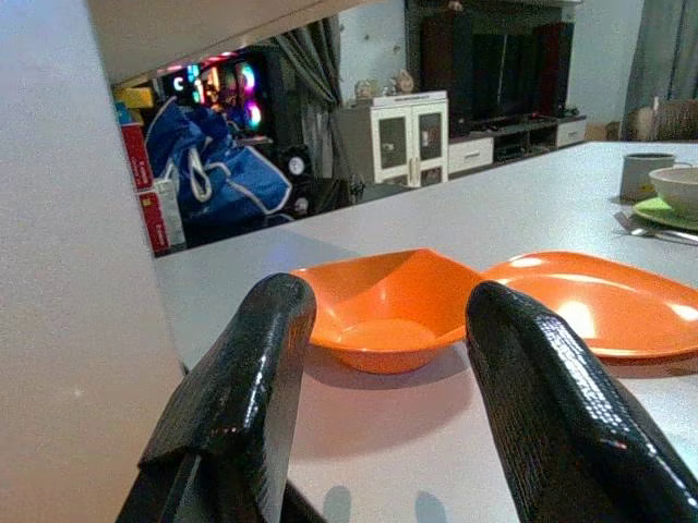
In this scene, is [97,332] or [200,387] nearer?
[200,387]

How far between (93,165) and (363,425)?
23.3cm

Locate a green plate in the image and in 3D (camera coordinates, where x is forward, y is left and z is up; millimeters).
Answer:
(654, 210), at (693, -471, 80)

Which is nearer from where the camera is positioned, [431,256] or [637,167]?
[431,256]

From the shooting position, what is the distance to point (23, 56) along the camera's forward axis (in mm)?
151

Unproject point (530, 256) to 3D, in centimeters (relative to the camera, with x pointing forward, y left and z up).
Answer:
(52.8, -21.0, 0.6)

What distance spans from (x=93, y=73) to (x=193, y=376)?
15.0cm

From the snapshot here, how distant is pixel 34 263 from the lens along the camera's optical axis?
164mm

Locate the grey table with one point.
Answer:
(514,202)

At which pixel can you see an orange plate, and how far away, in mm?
[594, 300], 436 mm

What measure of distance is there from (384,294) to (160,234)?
0.472 meters

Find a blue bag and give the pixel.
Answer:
[218, 174]

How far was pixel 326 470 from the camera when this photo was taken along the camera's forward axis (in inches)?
10.96

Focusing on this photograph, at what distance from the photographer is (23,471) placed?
177 mm

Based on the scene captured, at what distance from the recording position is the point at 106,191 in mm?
174

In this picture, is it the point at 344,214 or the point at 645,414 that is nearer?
the point at 645,414

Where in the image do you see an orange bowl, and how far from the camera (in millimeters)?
(385,307), 439 millimeters

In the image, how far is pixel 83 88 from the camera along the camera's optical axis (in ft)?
0.535

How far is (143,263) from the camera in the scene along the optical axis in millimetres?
188

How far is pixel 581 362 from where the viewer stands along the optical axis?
6.7 cm

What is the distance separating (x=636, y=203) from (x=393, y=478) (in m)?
0.762

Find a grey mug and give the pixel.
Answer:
[645,172]

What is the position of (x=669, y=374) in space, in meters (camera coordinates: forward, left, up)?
(0.330, -0.235, -0.084)
